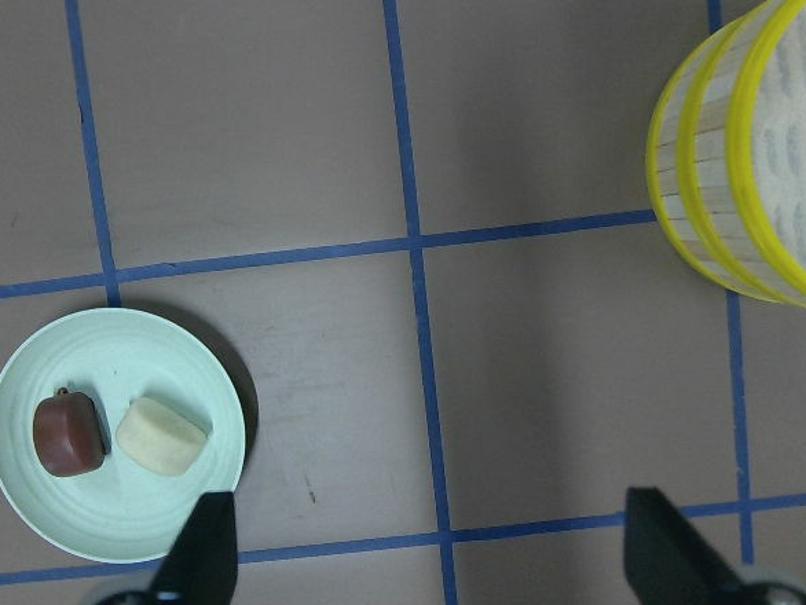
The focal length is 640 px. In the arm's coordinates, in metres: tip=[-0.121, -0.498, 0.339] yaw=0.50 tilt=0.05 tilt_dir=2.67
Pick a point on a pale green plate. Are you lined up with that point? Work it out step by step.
Pale green plate: pixel (120, 512)
Spot straight below the gripper: (404, 320)
Offset right in the image ≈ -0.230 m
Offset up in the image ≈ -0.155 m
Image right, in the arm's axes = (cos(yaw), sin(yaw)) = (cos(0.50), sin(0.50)) = (0.878, 0.479)
Image up, in the arm's axes = (-sin(yaw), cos(yaw)) = (-0.479, 0.878)
Move = offset right × image right + offset up × image up = -0.230 × (0.878, 0.479) + (-0.155) × (-0.479, 0.878) = (-0.128, -0.246) m
Goal = tip + move = (-0.121, -0.498) + (-0.128, -0.246) = (-0.249, -0.744) m
Length of the move = √((-0.128)² + (-0.246)²) = 0.277 m
Lined up (within 0.02 m)? 0.277 ≥ 0.02, so no
